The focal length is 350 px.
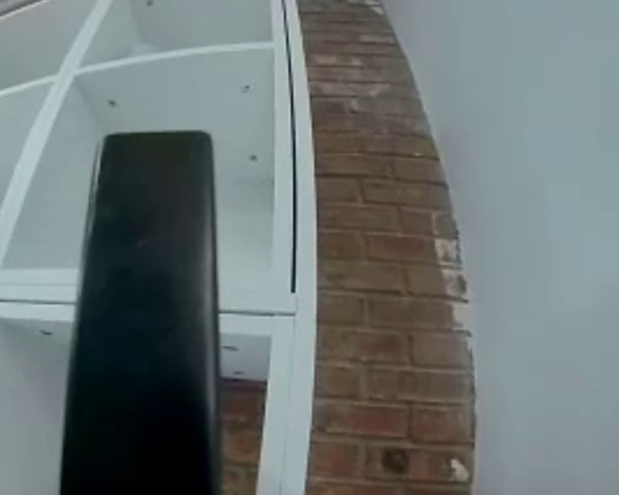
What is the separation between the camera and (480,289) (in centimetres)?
60.2

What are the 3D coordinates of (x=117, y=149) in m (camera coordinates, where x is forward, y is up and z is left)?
(0.086, 0.029, 0.049)

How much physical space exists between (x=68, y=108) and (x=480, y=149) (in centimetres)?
63.5

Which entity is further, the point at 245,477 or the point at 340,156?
the point at 340,156

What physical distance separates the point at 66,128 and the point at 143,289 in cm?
42.0

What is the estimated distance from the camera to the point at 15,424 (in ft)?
0.762

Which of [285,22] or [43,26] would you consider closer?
[285,22]

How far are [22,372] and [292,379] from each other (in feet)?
0.896

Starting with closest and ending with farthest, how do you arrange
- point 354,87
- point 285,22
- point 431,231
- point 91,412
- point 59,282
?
point 91,412 → point 59,282 → point 285,22 → point 431,231 → point 354,87

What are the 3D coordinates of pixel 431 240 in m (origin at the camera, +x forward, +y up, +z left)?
(0.681, 0.016, -0.222)

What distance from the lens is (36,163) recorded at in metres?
0.303

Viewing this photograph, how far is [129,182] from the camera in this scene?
81mm

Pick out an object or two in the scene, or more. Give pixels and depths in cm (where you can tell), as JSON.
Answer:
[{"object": "shelf", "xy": [61, 189], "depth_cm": 35.1}, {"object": "plain white wall", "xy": [592, 184]}]

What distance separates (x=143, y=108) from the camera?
448 millimetres

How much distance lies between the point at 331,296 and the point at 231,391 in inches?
8.90

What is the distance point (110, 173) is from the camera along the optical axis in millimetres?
81

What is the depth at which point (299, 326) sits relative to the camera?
247mm

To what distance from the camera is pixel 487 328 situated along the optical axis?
565 mm
